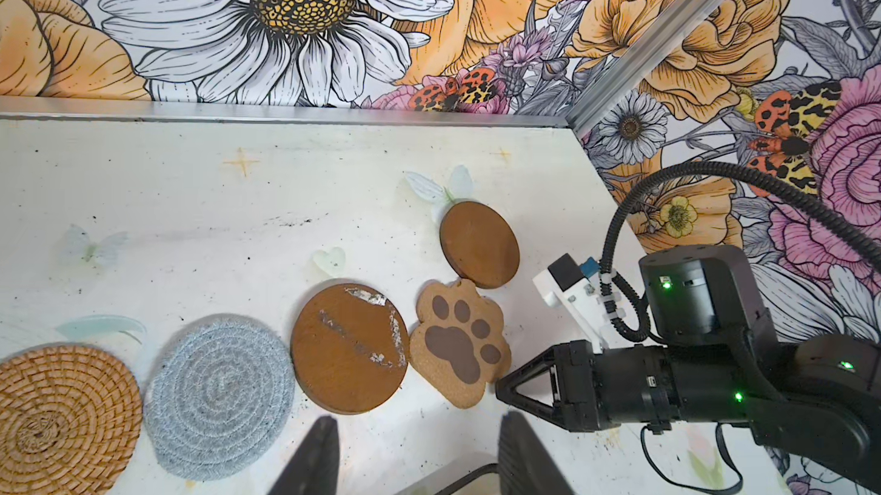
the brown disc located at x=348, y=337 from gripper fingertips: 29.4cm
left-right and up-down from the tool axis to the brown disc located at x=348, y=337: left: 6.3cm, down: 17.9cm
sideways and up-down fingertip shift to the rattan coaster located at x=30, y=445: left: 24.5cm, down: 15.5cm
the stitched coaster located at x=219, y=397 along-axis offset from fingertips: 15.9cm
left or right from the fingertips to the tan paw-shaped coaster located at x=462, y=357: right
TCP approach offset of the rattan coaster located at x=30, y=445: 10.9cm
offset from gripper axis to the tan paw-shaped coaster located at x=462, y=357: right: 4.6cm, down: 23.0cm
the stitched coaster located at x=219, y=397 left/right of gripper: left
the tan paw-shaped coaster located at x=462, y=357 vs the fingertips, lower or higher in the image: higher
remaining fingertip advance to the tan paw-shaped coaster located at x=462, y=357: 24.8cm
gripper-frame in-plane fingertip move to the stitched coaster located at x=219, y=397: left: 15.2cm, down: 17.5cm
